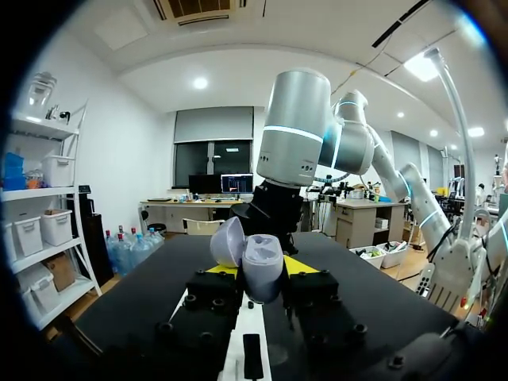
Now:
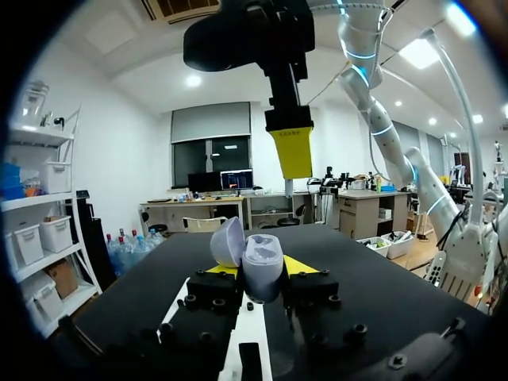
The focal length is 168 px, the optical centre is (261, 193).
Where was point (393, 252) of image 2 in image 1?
[387, 261]
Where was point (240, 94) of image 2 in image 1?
[245, 98]
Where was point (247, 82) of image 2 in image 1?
[252, 86]
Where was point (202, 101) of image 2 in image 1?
[206, 104]
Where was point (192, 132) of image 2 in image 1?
[195, 134]
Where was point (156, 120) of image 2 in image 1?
[161, 119]
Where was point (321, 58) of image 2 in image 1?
[327, 66]
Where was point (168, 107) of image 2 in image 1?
[173, 107]
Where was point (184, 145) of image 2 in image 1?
[187, 146]
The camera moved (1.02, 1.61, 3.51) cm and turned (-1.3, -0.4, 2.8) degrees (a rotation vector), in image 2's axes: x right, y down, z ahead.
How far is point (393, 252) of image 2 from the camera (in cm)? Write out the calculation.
In image 1: (387, 261)
Lens distortion: too large to triangulate
Estimated depth: about 123.7 cm
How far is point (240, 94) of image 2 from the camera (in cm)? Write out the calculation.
In image 1: (245, 98)
Lens distortion: too large to triangulate
Estimated depth: about 246.0 cm
